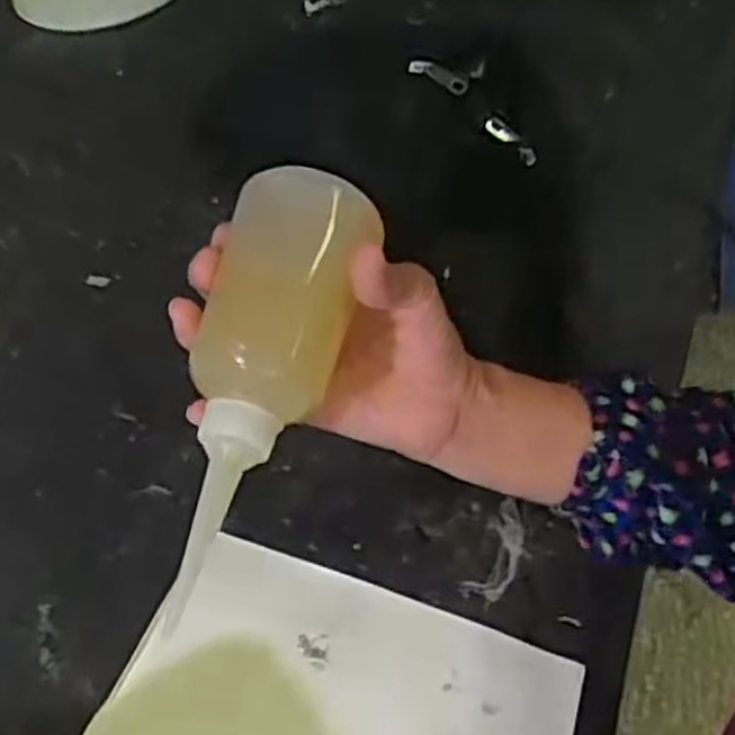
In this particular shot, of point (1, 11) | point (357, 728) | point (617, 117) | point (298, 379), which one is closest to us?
point (298, 379)

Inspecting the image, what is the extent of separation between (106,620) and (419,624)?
0.510 feet

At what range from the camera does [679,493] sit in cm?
40.6

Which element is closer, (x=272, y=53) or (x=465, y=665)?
(x=465, y=665)

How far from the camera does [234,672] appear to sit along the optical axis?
429mm

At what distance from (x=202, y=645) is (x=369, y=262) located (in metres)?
0.210

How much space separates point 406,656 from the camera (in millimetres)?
435

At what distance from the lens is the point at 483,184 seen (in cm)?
73.4

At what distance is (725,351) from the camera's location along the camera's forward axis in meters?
1.644

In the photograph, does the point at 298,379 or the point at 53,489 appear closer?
the point at 298,379

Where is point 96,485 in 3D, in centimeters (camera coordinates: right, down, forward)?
(-15.2, 6.6, 50.0)

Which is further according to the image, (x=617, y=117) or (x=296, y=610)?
(x=617, y=117)

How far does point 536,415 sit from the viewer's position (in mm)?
420

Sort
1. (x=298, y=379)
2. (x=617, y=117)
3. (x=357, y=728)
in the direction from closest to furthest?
(x=298, y=379), (x=357, y=728), (x=617, y=117)

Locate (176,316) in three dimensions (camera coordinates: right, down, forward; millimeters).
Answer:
(-75, -20, 348)

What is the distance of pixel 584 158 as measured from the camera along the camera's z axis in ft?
2.561

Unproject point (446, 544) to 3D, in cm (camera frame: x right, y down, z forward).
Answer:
(4.1, 9.3, 47.5)

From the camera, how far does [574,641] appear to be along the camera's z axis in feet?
1.463

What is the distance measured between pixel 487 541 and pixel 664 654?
842mm

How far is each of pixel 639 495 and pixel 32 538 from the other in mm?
311

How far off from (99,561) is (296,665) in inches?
4.68

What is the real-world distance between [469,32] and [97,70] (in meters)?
0.352

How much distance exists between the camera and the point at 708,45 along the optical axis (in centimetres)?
87.2
